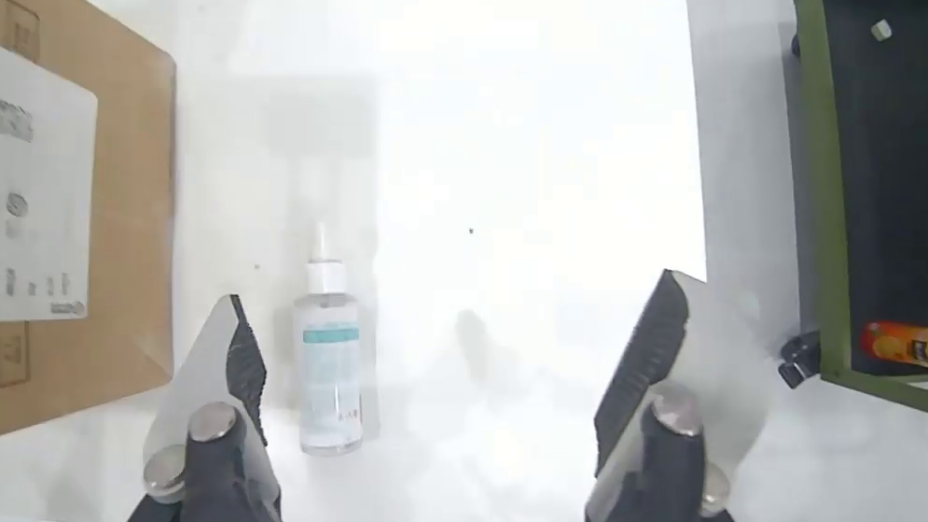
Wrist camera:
### Would the orange bottle at pixel (x=913, y=346) have to move rightward in the picture to reach its centre?
no

### For the orange bottle at pixel (x=913, y=346) and the small spray bottle at pixel (x=328, y=313) to be equally far from the camera by moving only the orange bottle at pixel (x=913, y=346), should the orange bottle at pixel (x=913, y=346) go away from the camera or toward the camera?
toward the camera

### Would a leftward swipe starting at the orange bottle at pixel (x=913, y=346), as seen by the camera, head toward the small spray bottle at pixel (x=328, y=313)?
yes

### Stretching a string straight from the camera to each, which of the orange bottle at pixel (x=913, y=346) or the small spray bottle at pixel (x=328, y=313) needs more string?
the orange bottle

